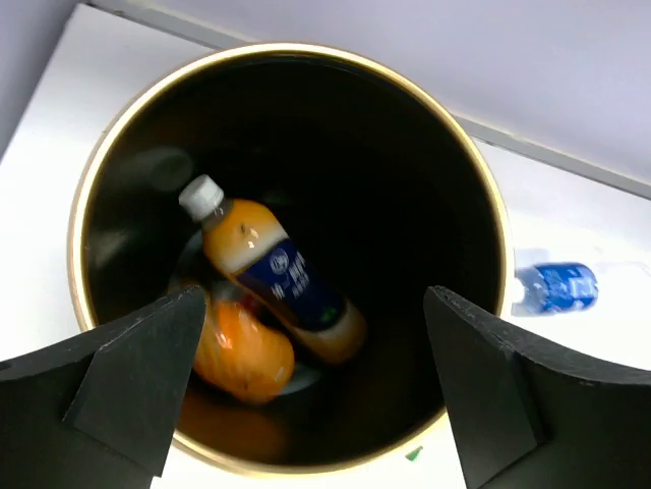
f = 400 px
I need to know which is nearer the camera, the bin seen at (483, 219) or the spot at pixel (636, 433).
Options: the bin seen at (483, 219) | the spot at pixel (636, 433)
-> the spot at pixel (636, 433)
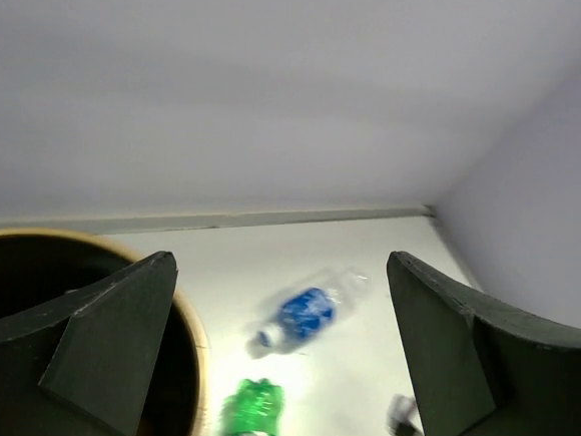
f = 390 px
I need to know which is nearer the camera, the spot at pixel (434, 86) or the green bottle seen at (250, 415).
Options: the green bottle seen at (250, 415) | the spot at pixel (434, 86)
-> the green bottle seen at (250, 415)
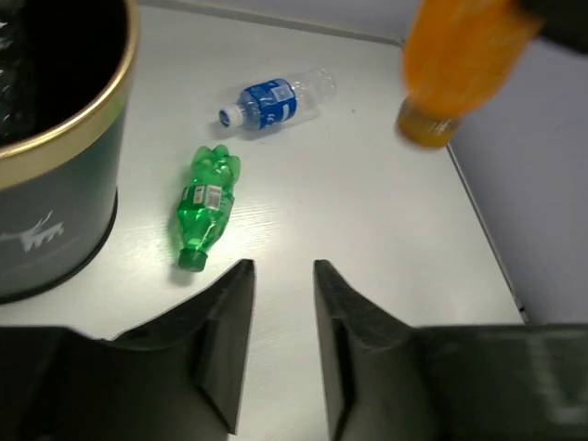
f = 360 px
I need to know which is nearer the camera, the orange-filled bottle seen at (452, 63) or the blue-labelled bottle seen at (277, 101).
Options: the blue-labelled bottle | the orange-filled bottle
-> the orange-filled bottle
